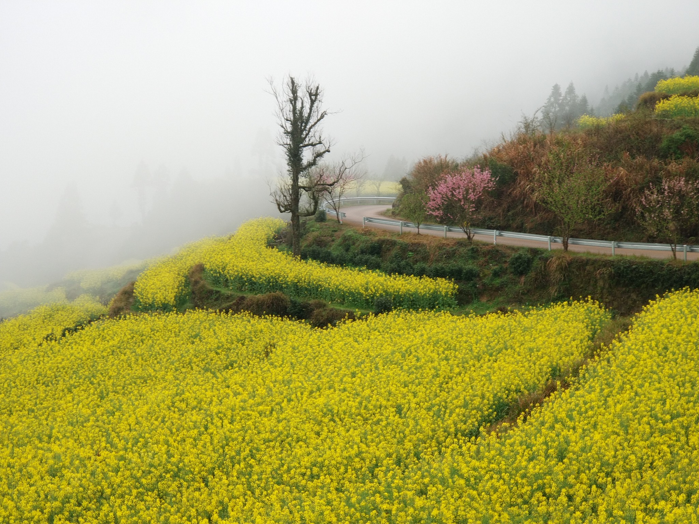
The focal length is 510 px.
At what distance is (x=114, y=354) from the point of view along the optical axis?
1952 centimetres

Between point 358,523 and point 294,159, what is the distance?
78.0 ft

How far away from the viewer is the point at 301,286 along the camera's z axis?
25.0 meters

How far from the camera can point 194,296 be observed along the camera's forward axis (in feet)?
90.2

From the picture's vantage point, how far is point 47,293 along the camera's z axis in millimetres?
47792

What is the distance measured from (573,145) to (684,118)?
6954 millimetres

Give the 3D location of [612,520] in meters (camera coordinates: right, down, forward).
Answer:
(4.01, 3.95, 7.80)

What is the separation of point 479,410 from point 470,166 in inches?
910

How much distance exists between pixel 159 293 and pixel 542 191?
65.3 feet

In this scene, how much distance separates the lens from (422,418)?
1159cm

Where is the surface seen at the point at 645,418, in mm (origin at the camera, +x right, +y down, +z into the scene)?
(5686, 3004, 9811)

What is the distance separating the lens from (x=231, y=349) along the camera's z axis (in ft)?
61.1

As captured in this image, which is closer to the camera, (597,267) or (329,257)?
(597,267)

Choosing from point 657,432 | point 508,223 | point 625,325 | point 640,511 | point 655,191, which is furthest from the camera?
point 508,223

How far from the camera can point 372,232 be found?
2998 centimetres

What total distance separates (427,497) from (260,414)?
5.31 m

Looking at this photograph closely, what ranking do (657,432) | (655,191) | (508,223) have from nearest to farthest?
(657,432) → (655,191) → (508,223)

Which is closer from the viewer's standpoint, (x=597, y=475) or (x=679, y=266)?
(x=597, y=475)

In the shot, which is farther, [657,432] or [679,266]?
[679,266]

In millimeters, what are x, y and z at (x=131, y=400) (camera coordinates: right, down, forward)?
(-6380, 4051, 14971)

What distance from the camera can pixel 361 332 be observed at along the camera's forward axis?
1889cm

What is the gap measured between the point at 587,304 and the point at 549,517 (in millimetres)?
12176

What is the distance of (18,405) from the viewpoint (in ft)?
51.7
